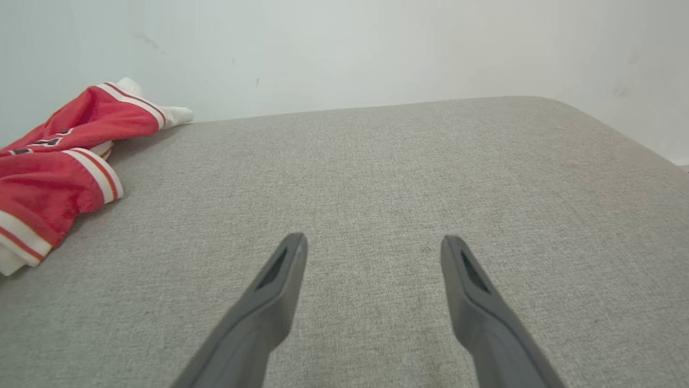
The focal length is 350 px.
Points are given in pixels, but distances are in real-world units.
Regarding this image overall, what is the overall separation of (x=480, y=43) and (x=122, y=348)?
25.60 inches

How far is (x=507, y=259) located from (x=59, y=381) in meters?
0.240

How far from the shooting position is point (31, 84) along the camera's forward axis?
0.609 metres

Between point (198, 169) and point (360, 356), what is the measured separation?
22.2 centimetres

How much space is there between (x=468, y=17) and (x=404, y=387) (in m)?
0.604

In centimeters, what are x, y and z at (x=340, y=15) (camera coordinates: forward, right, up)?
(56.8, -0.7, 29.3)

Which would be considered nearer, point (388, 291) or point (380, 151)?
point (388, 291)

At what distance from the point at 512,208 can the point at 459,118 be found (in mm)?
175

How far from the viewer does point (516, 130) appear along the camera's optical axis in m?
0.346

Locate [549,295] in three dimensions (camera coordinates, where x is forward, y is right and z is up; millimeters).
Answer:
(180, 113, -56)

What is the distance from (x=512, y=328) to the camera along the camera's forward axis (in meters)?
0.074

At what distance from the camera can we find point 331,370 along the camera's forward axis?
16.2 cm

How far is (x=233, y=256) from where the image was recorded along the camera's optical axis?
0.719 feet

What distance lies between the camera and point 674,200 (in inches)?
9.24

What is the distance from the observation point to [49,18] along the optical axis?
55.6 cm

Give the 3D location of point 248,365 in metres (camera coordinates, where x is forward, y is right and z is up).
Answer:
(0.069, -0.019, -0.034)

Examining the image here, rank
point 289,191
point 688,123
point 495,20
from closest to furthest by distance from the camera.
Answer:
point 289,191 < point 495,20 < point 688,123

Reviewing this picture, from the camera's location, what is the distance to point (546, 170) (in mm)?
275

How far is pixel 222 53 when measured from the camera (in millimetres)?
597

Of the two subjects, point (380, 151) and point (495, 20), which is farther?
point (495, 20)

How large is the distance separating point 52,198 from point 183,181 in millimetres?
84

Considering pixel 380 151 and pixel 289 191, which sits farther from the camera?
pixel 380 151

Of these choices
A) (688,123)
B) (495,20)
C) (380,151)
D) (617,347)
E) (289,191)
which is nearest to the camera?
(617,347)
